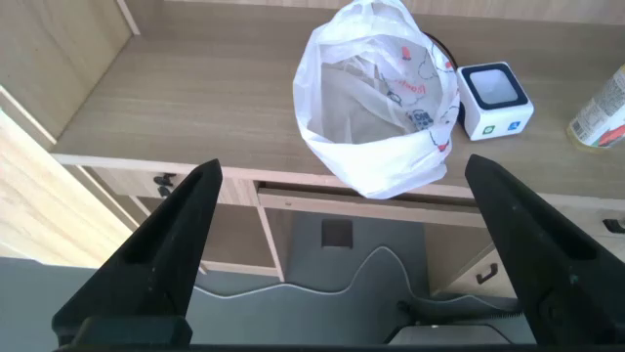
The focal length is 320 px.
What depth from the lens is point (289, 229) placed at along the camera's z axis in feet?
3.63

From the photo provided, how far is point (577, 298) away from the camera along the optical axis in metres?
0.07

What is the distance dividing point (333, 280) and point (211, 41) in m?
0.81

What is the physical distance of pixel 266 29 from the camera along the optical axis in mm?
697

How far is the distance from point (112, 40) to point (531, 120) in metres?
0.79

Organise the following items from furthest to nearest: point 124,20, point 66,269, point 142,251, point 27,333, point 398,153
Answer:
point 66,269
point 27,333
point 124,20
point 398,153
point 142,251

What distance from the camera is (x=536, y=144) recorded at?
53.1 centimetres

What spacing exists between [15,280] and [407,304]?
133.2cm

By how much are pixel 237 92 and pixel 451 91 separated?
362 mm

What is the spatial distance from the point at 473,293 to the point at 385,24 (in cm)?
88.3

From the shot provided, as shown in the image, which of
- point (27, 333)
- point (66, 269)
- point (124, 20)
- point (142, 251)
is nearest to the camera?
point (142, 251)

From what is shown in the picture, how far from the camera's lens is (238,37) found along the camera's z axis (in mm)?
679

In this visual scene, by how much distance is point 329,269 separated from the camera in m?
1.12

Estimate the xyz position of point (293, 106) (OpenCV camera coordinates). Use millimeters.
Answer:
(-34, -135, 568)

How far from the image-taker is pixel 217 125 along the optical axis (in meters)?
0.54

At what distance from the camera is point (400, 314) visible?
1037 millimetres

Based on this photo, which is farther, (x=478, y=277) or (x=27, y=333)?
(x=27, y=333)

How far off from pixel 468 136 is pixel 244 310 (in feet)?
2.80

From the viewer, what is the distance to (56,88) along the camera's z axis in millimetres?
513

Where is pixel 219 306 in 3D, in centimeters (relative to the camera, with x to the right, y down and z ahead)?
(-30.5, 40.0, 105.4)

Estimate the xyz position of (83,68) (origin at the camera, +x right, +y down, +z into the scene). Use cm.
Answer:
(-40.2, -20.1, 56.2)

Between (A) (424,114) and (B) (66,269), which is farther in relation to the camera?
(B) (66,269)
